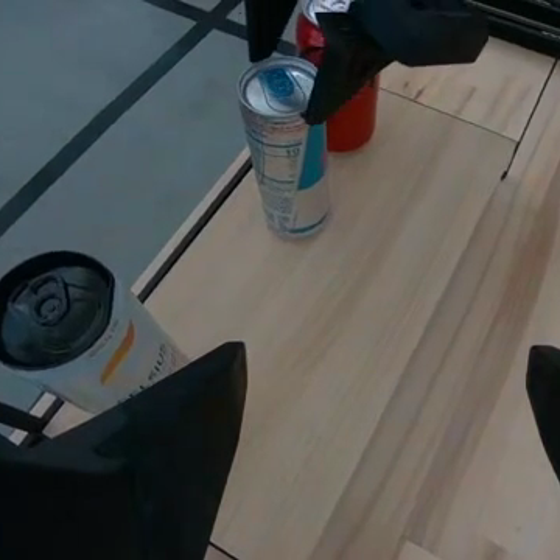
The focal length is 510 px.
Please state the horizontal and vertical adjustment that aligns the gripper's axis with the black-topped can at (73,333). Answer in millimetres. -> Move 124 mm to the left and 32 mm down.
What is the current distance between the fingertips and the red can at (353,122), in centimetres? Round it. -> 35 cm.
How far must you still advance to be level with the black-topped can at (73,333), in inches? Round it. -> Estimated 3 in.
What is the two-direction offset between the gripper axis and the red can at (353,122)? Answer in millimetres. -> In the gripper frame, pointing the fingers straight at the red can at (353,122) calls for a shift of 12 mm to the left and 40 mm up.
